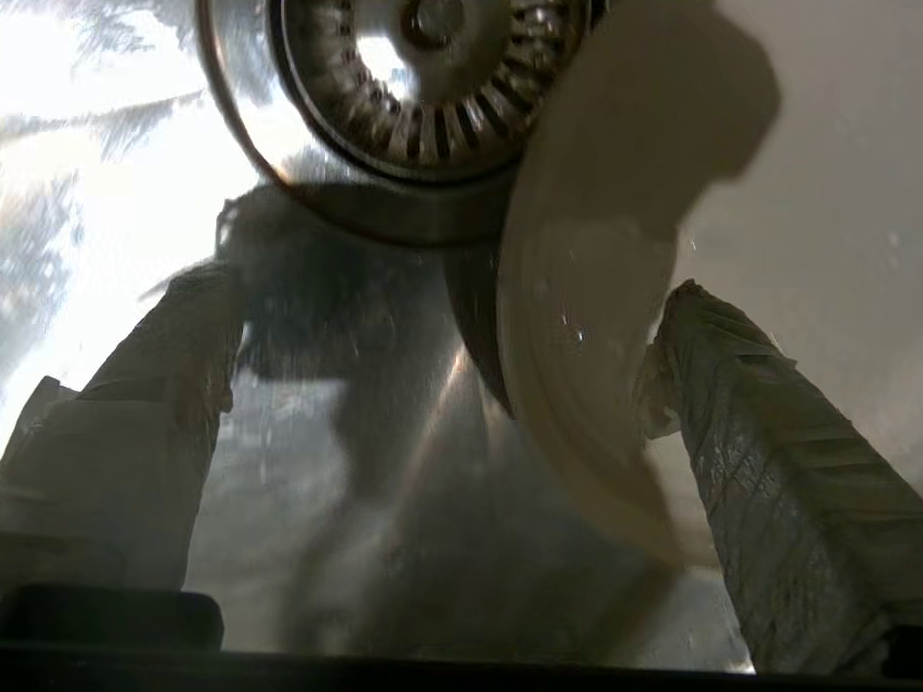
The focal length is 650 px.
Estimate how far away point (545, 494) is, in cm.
22.2
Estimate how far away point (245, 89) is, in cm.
17.6
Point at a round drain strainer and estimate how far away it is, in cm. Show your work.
Position in the image: (431, 53)
Endpoints: (293, 77), (557, 77)
Size in the image = 557 - 293 = 264 px
Physical size ~ 7.4 cm
Distance from the camera = focal length * physical size / size in the image = 650 * 7.4 / 264 = 18.2 cm
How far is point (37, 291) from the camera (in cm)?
18.7
